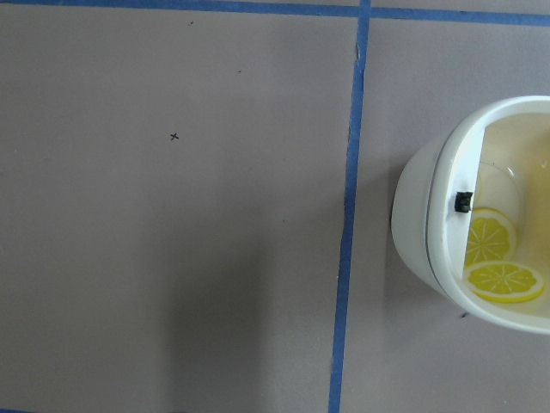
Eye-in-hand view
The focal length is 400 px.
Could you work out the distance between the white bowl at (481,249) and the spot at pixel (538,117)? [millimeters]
roughly 148 millimeters
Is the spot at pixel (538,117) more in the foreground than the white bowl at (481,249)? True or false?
true
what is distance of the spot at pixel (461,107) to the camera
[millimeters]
roughly 358 millimeters
